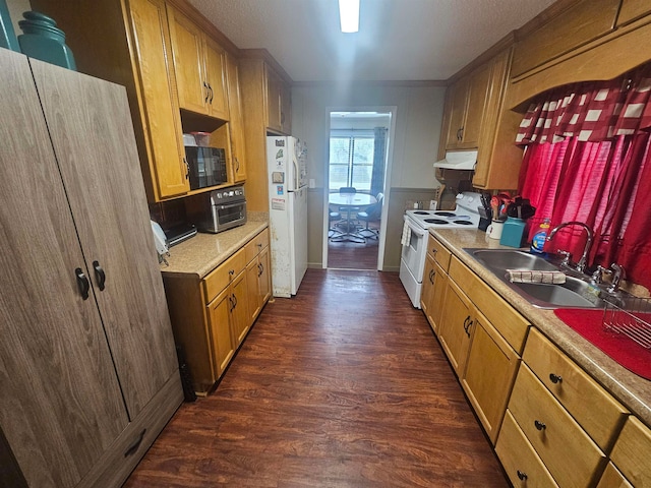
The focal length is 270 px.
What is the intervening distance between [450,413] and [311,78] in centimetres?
339

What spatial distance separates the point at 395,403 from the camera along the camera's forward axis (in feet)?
5.70

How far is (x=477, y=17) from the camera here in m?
1.68

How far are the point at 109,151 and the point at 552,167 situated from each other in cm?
254

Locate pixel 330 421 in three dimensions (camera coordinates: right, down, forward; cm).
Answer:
(3, 107, 161)

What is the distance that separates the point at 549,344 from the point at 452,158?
2.33m

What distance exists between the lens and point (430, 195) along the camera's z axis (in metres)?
3.50

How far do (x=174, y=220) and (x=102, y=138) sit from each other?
1143mm

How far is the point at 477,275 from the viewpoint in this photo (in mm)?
1624

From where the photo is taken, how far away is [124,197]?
1.20m

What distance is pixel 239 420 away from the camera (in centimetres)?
160

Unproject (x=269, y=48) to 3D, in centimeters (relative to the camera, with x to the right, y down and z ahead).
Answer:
(-47, -163, 223)

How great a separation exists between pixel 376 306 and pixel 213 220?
1834 millimetres

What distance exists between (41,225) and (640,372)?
6.38 feet

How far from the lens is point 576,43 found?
1.44 metres

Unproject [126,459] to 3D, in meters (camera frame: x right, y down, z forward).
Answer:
(-0.94, 1.02, 1.27)

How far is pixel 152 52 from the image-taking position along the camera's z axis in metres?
1.40

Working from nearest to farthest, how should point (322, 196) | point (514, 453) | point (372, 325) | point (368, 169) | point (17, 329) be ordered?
point (17, 329) < point (514, 453) < point (372, 325) < point (322, 196) < point (368, 169)

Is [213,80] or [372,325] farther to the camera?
[372,325]

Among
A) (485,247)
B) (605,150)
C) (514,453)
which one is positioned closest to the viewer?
(514,453)

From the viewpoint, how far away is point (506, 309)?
132 centimetres

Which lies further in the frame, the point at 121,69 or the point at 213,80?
the point at 213,80

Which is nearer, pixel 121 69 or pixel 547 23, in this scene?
pixel 121 69
